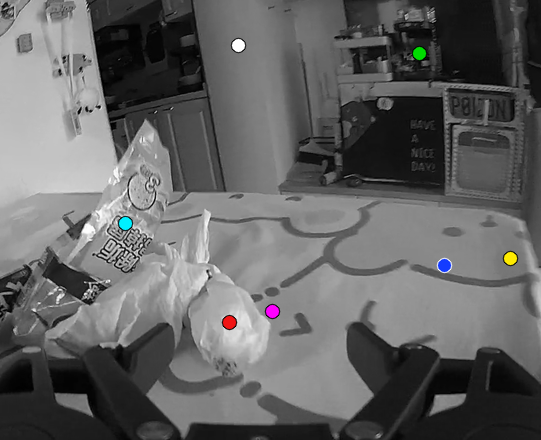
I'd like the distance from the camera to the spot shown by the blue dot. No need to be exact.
12 inches

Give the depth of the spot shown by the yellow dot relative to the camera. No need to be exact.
11 inches

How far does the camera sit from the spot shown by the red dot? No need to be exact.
8 inches

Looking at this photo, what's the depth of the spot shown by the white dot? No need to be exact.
78 inches

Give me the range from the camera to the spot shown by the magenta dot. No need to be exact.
11 inches

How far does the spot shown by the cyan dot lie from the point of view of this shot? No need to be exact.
11 inches

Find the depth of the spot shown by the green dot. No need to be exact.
66 inches

